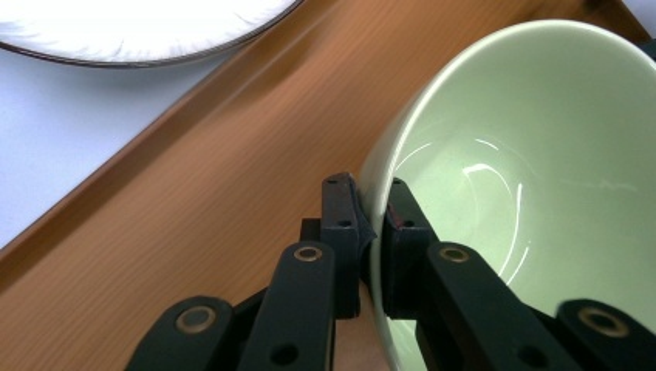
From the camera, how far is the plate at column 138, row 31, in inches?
5.4
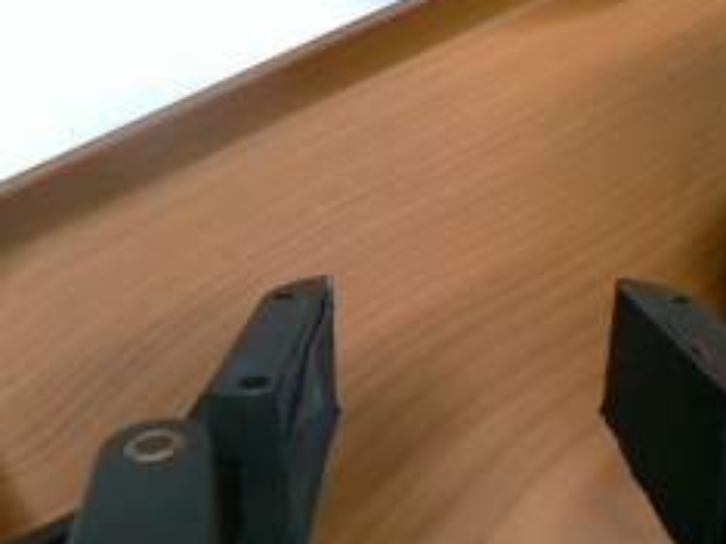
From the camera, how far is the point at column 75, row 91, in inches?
6.0
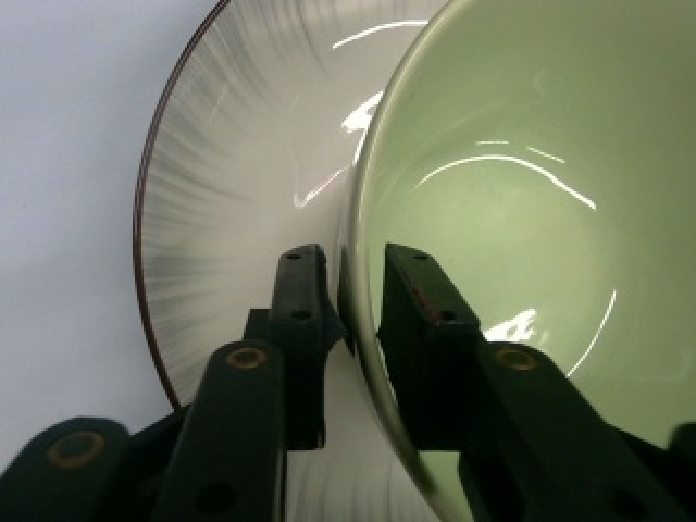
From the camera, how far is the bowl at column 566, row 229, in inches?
5.6
